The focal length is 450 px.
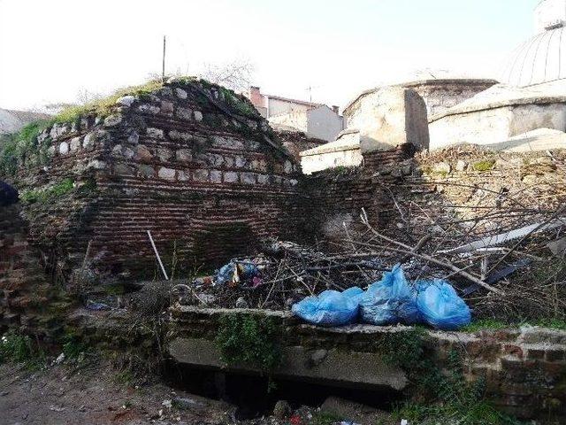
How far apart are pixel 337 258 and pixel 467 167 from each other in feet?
12.1

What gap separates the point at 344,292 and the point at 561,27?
58.7ft

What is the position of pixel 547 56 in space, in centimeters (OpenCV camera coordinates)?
(907, -534, 1545)

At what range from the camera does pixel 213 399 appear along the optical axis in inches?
153

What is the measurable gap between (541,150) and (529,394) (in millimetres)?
4842

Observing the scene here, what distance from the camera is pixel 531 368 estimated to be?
9.39ft

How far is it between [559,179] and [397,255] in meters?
3.34

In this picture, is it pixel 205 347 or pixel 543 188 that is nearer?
pixel 205 347

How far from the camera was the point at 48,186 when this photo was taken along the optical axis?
6.12 metres

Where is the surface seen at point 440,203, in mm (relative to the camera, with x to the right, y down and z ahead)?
(2455, -144, 7020)

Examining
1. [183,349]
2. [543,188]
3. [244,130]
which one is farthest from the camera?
[244,130]

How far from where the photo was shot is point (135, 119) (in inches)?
232

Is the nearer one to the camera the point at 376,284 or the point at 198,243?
the point at 376,284

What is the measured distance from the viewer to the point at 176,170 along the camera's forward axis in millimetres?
6320

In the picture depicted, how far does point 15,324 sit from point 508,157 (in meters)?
6.85

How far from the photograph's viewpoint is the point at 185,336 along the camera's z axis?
3881mm

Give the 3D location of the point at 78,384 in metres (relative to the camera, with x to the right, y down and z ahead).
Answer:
(-1.84, 1.55, 4.06)

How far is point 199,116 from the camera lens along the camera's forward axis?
6660 millimetres

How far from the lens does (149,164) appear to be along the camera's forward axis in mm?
6023

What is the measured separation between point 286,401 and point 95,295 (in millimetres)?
2686

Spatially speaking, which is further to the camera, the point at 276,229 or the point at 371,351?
the point at 276,229

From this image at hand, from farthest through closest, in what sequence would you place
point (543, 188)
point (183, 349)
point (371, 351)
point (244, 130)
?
1. point (244, 130)
2. point (543, 188)
3. point (183, 349)
4. point (371, 351)

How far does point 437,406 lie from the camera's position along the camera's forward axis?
303 centimetres
